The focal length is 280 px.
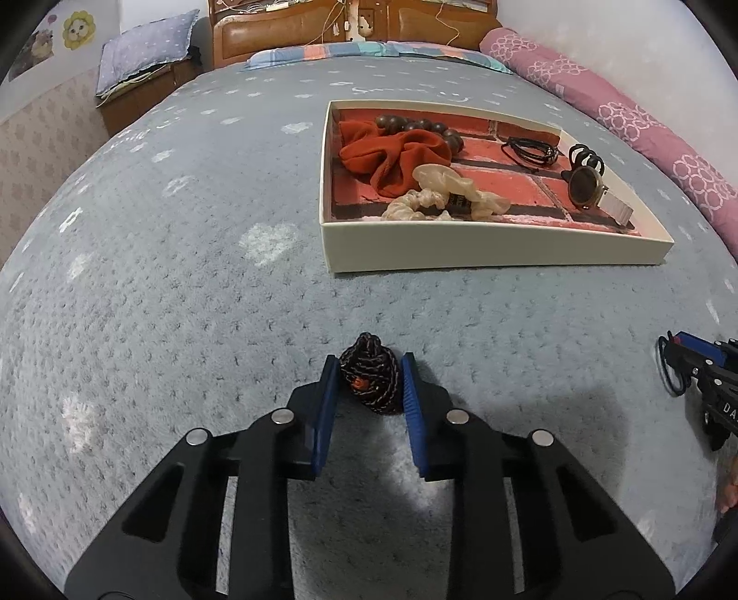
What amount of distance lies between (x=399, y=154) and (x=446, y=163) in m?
0.038

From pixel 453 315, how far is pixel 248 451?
0.374ft

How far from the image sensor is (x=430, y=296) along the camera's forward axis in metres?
0.150

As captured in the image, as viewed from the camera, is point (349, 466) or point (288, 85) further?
point (288, 85)

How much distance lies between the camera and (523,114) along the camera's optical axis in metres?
0.431

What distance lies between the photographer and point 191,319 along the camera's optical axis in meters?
0.136

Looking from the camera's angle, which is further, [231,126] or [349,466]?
[231,126]

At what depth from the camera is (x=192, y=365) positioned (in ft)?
0.394

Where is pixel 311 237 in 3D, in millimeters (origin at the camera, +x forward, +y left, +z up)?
(178, 37, 37)

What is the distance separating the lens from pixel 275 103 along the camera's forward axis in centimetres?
40.7

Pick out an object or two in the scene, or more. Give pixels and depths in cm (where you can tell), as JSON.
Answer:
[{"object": "pink patterned bolster", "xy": [623, 106]}, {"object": "rust-red scrunchie", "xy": [392, 157], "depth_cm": 18.5}, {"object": "cream scrunchie", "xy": [443, 194], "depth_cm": 16.3}, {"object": "coiled dark braided bracelet", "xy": [369, 379]}, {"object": "bed", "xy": [185, 277], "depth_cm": 15.4}, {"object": "black cord", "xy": [531, 153]}]

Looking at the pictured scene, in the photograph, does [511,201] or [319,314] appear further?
[511,201]

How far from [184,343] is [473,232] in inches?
6.36

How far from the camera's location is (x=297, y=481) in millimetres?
94

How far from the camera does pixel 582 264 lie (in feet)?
0.544

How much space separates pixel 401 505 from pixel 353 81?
0.713m

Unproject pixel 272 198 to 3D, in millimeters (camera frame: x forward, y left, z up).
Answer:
(205, 75, 74)

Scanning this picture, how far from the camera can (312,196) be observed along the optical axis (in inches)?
8.11
